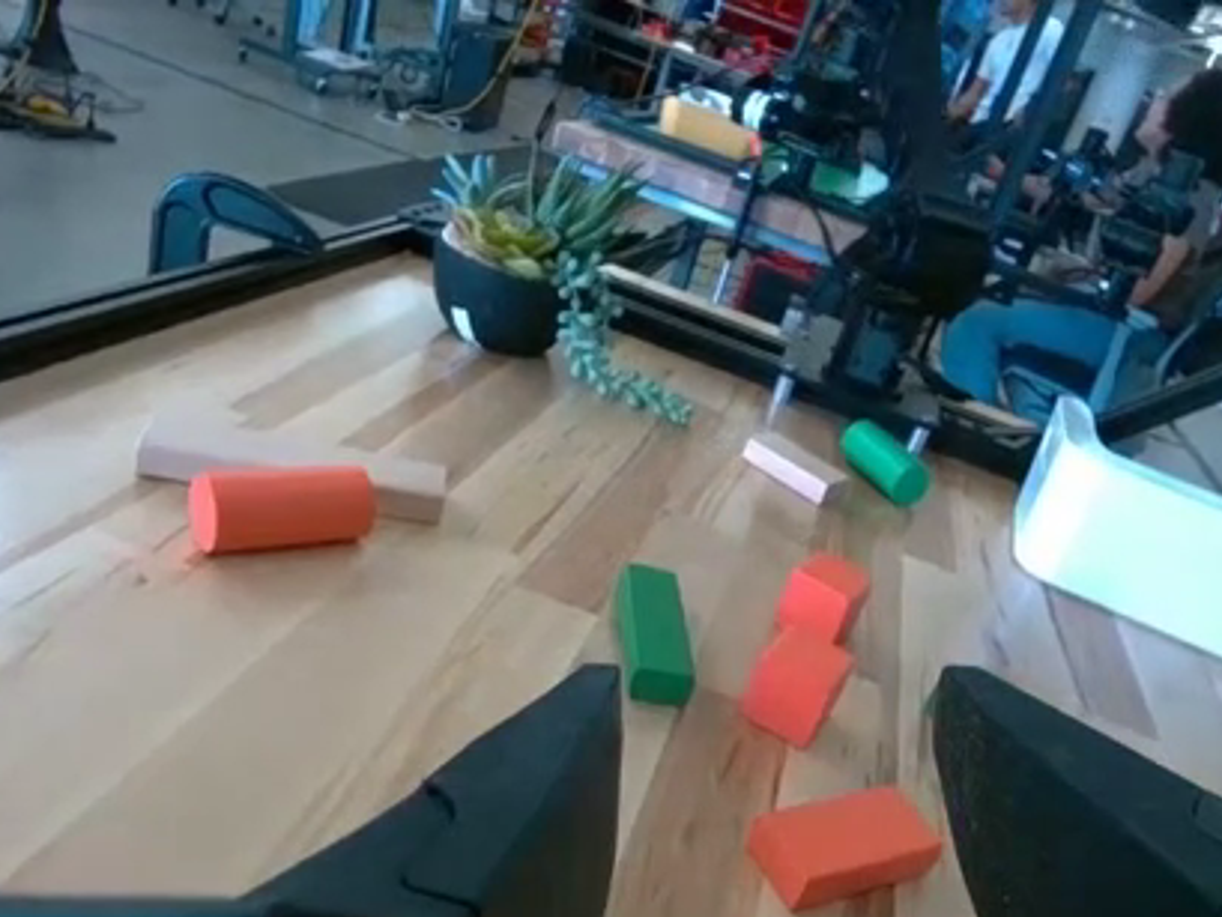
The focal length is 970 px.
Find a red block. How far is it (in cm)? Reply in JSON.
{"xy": [844, 846], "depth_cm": 31.0}
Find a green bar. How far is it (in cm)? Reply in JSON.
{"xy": [658, 667], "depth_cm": 36.4}
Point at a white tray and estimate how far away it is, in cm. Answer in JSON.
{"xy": [1217, 569], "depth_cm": 54.7}
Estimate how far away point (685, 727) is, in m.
0.362
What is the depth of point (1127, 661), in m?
0.528
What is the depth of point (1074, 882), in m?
0.078
